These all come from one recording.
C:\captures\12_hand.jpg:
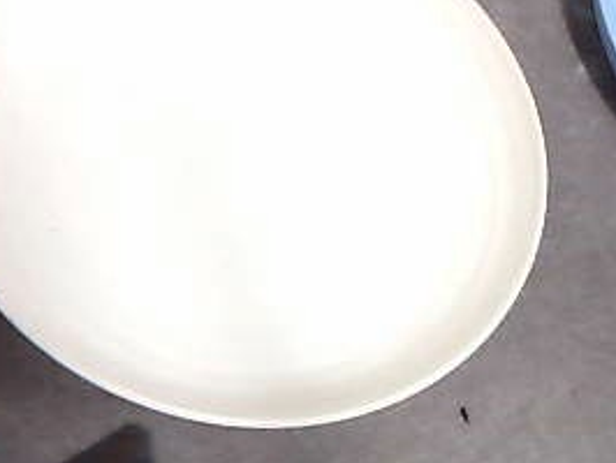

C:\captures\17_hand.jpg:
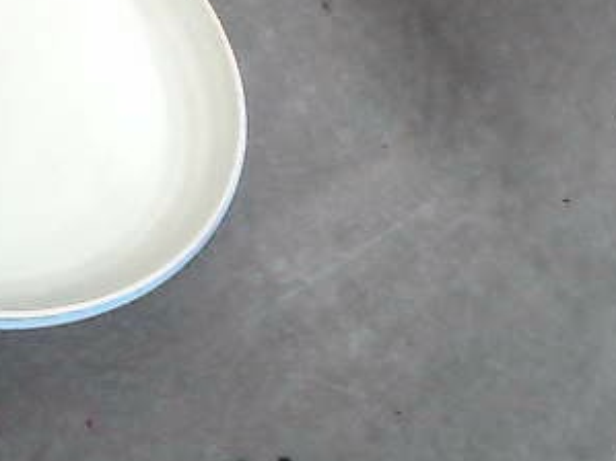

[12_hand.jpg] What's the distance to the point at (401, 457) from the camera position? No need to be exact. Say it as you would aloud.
three hundred forty-nine millimetres
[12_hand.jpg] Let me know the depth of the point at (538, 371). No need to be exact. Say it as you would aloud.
three hundred seventy-three millimetres
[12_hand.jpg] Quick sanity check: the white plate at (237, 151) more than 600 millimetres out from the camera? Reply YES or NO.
NO
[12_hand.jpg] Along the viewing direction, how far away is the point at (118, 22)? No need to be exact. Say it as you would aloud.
three hundred eighty-three millimetres
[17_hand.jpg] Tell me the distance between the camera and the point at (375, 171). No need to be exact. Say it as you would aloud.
four hundred thirty-eight millimetres
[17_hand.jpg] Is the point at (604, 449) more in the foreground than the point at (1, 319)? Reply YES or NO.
NO
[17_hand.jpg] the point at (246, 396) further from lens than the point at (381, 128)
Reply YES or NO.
NO
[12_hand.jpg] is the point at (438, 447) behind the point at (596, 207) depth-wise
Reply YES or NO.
NO
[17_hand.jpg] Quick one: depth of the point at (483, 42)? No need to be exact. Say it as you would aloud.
five hundred ten millimetres
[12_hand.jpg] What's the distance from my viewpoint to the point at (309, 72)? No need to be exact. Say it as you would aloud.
three hundred ninety-seven millimetres
